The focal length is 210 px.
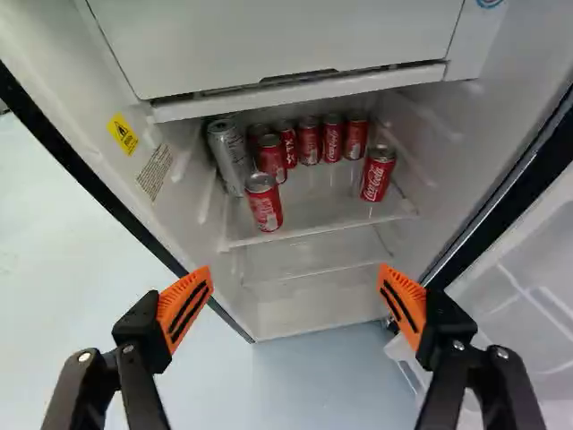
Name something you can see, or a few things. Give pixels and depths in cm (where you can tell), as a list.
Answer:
- shelf (314, 215)
- taller silver can (229, 159): 42.1 cm

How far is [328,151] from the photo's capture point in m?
0.540

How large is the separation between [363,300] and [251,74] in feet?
2.151

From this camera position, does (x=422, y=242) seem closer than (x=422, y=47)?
No

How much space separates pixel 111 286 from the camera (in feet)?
2.672

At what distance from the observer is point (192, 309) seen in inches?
5.98

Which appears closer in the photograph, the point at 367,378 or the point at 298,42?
the point at 298,42

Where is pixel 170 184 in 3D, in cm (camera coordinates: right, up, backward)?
(-16.2, 5.0, -27.7)

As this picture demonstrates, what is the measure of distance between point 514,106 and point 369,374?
63.5 centimetres

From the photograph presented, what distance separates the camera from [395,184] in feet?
1.579

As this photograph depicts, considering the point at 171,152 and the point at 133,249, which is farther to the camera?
the point at 133,249

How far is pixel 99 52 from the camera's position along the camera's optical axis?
7.01 inches

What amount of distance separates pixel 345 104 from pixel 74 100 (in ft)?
1.627

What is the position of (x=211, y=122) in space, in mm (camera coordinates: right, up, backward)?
(-162, 197, -416)

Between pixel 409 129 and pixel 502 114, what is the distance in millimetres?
179

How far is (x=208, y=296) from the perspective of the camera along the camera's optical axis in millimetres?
179

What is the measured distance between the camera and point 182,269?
0.314 meters

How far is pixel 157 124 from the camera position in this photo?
259mm
